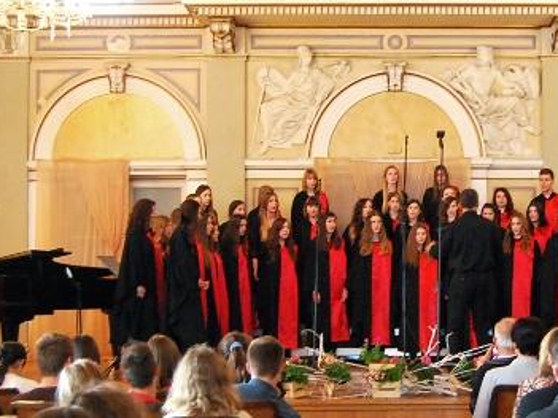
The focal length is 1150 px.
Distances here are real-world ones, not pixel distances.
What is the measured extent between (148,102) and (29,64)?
1.52 meters

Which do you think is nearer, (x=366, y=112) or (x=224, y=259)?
(x=224, y=259)

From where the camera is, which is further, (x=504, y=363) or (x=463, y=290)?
(x=463, y=290)

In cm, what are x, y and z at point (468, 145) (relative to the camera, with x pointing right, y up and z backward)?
(229, 77, -1378)

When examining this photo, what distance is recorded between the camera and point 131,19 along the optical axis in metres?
14.2

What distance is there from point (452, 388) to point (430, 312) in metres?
3.61

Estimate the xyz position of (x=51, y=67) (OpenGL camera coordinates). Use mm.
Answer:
(-2750, 1713, -14256)

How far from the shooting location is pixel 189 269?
10.9m

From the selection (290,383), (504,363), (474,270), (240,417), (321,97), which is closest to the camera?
(240,417)

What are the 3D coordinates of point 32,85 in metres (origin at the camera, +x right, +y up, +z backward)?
(-2.98, 1.50, -14.24)

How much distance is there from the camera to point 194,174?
14.1 metres

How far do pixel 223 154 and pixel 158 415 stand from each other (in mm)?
9407

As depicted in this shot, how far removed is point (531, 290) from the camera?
11260 millimetres

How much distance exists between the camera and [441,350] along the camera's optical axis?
11.5 meters

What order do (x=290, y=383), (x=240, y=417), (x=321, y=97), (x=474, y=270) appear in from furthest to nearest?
(x=321, y=97) > (x=474, y=270) > (x=290, y=383) > (x=240, y=417)

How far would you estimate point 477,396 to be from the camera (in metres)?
6.38

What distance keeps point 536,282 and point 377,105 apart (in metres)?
3.80

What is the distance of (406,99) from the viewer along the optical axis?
1418 centimetres

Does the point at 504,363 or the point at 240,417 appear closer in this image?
the point at 240,417

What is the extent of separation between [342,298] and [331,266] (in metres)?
0.37

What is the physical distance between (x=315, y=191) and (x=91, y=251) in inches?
135

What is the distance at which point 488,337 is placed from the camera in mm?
11055

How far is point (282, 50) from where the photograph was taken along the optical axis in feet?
46.1
